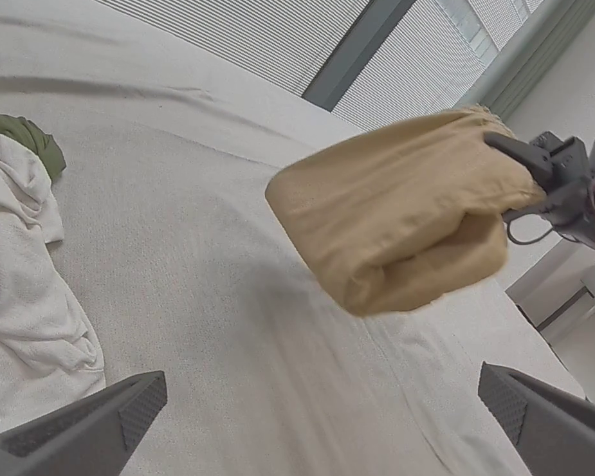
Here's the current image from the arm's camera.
Question: Looking at this photo, is the surface at 322,334 farther from the camera than the surface at 304,85? (yes/no)
Answer: no

Question: Compute the depth of the surface at 209,266 in camera coordinates.
Answer: 36.6 centimeters

Question: Quick one: depth of the surface at 320,94?
Answer: 139.4 centimeters

Question: What is the distance between the camera and the surface at 249,320?
Answer: 34.8 centimeters

